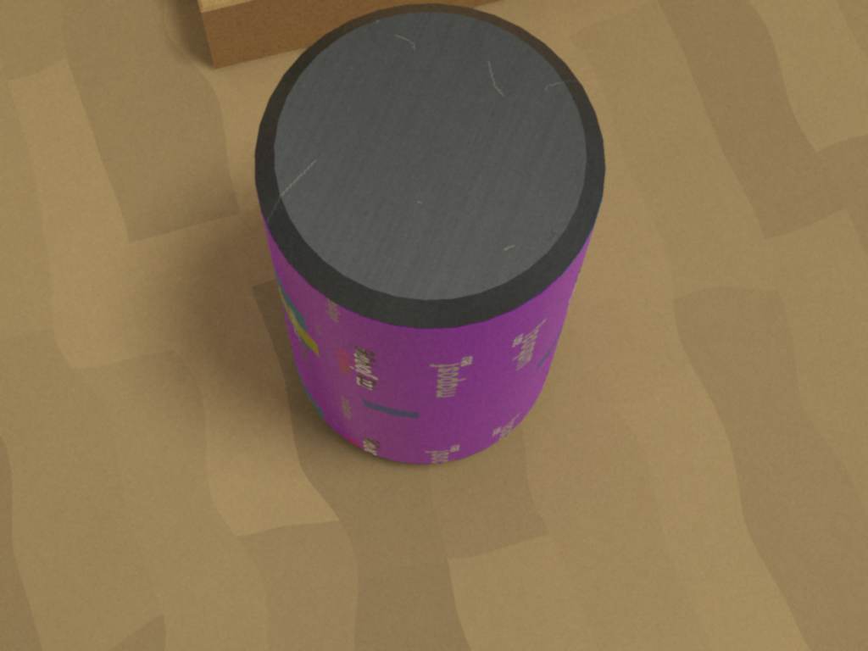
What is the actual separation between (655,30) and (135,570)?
0.201 meters

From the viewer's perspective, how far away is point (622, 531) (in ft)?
1.319

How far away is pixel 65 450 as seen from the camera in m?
0.406

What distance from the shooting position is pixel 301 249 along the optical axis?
294mm

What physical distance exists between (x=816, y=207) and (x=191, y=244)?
6.52 inches

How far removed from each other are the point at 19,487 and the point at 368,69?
16.1 cm

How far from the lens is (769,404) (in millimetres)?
412

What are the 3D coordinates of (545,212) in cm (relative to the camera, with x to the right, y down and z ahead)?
(2.0, -2.1, 29.6)

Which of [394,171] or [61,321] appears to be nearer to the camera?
[394,171]

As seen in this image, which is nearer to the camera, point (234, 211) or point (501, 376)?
point (501, 376)

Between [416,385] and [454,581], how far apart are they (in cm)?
8.4

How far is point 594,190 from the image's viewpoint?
0.300m

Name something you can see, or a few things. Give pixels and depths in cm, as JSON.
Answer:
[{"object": "can", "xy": [427, 223], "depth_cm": 29.5}]

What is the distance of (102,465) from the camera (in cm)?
40.5

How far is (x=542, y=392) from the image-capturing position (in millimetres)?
412

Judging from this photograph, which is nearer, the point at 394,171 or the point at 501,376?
the point at 394,171

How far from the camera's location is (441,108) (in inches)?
11.89

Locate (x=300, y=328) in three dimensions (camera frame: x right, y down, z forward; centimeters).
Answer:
(-2.8, 0.1, 33.8)
